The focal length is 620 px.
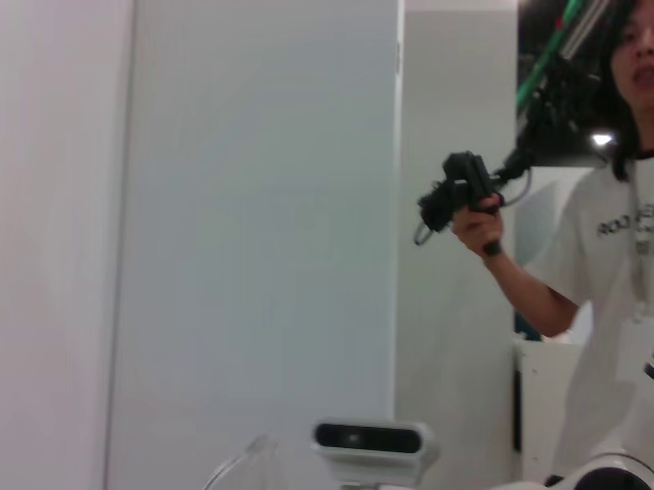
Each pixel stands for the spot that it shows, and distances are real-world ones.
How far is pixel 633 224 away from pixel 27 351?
949 mm

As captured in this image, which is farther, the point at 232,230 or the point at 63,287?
the point at 232,230

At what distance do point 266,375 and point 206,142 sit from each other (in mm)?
335

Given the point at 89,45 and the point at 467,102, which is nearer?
the point at 89,45

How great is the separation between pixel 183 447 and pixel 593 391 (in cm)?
66.5

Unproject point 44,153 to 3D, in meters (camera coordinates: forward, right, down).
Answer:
(0.694, -0.305, -0.104)

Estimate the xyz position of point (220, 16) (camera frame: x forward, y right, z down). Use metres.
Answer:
(0.886, -0.142, -0.327)

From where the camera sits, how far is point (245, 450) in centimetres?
85.1

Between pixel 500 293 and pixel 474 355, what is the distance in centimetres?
20.4

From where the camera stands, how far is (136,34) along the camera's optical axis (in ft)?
2.91

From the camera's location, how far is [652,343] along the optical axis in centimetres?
95.1

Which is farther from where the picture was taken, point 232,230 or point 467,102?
point 467,102

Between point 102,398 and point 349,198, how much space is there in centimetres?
43.5

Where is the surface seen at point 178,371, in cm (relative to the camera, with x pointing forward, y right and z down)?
(86.5, -19.7, 17.1)

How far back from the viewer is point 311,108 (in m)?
0.87

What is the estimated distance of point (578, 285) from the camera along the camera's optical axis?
115.0 centimetres

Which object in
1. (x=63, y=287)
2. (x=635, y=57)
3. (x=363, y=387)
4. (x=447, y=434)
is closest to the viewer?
(x=63, y=287)

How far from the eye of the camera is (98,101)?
0.81 meters

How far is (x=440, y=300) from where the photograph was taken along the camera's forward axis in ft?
6.23

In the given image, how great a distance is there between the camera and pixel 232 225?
0.87m

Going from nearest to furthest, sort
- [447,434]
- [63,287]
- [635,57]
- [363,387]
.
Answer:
1. [63,287]
2. [363,387]
3. [635,57]
4. [447,434]

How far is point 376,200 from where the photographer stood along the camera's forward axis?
2.817 feet

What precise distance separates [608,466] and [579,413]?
65.0 cm
